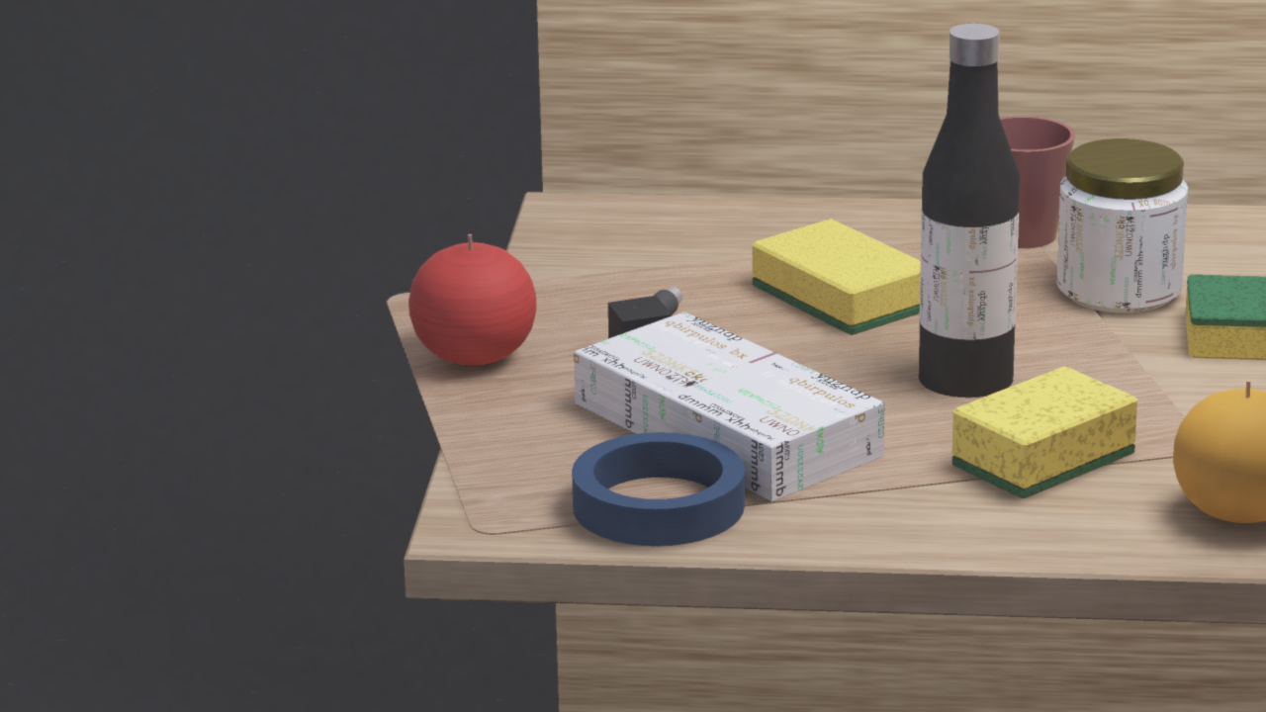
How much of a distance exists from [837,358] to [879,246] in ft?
0.389

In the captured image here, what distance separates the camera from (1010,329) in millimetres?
2126

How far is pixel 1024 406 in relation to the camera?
6.659 ft

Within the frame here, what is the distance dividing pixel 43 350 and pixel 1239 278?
222.9 centimetres

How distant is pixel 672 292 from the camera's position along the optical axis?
2.253m

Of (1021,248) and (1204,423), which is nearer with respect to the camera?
(1204,423)

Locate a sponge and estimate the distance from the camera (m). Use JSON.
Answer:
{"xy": [1043, 431], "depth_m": 1.998}

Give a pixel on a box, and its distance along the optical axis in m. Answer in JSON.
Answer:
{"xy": [732, 401], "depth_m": 2.045}

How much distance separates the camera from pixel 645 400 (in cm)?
207.3

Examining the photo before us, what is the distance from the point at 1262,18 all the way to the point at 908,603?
0.790 meters

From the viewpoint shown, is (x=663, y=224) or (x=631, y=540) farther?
(x=663, y=224)

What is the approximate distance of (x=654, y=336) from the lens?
213.5cm

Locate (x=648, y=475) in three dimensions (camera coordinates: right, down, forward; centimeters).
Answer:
(0.9, 7.1, 203.5)

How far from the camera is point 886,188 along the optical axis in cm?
262.8

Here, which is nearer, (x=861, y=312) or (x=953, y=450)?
(x=953, y=450)

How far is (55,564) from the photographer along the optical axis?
3643 millimetres

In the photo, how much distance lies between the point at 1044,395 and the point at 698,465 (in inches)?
8.40

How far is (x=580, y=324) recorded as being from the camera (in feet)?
7.362

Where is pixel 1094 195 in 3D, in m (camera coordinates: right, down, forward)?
(0.301, -0.105, 2.219)
